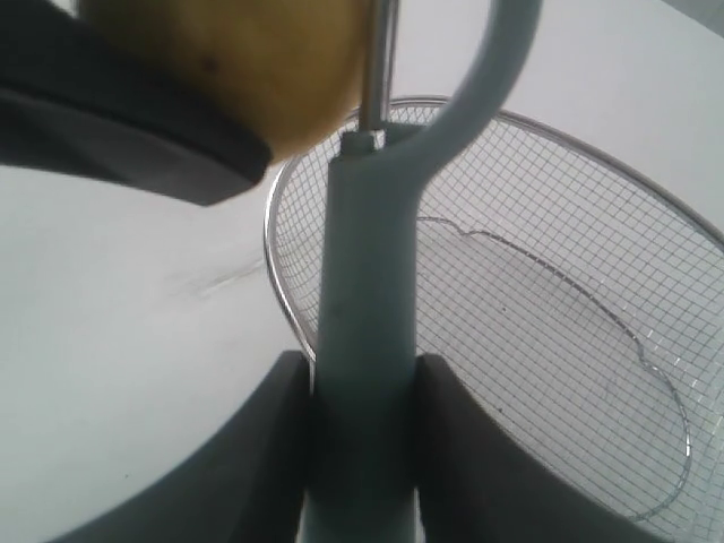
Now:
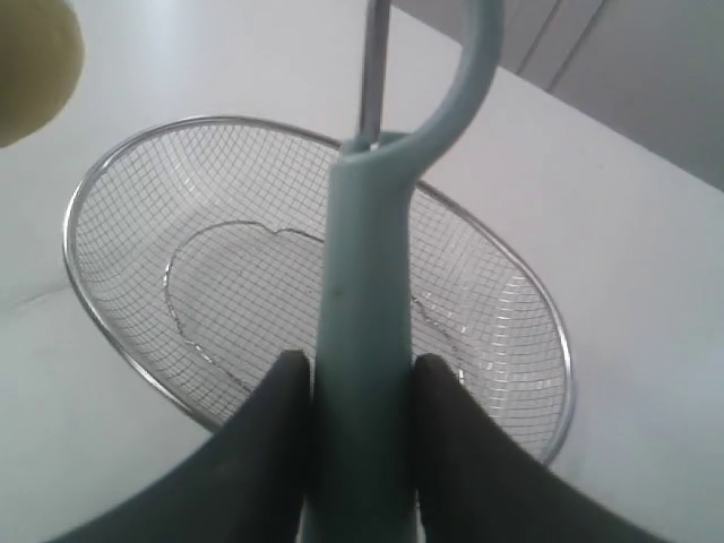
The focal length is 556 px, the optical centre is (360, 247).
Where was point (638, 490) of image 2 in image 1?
out of view
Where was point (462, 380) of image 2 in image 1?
[689, 447]
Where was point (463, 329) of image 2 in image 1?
[693, 383]
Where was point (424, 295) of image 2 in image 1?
[645, 333]
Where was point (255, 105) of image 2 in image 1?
[450, 83]
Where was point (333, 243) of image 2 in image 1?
moved
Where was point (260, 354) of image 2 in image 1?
hidden
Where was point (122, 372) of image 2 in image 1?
hidden
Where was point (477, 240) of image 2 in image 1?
out of view
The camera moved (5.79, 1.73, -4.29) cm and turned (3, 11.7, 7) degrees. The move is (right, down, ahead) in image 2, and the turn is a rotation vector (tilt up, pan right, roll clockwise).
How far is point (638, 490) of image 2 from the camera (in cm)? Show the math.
Same point in image 1: out of view, so can't triangulate
Estimated depth ≈ 35.8 cm
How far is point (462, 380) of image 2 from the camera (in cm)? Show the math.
Same point in image 1: (689, 447)
Lens distortion: small
Corrected for the turn = (689, 447) rotated by (-3, -11.7, -7) degrees = (576, 428)
Shift in x = 576 - 462 = 114 px
Pixels from centre = 576 - 360 = 216 px
Depth = (focal length · move right - pixels from centre · move ahead) / shift = (556 · 5.79 - 216 · (-4.29)) / 114 = (3219.24 - (-926.64)) / 114 = 4145.88 / 114 = 36.4 cm
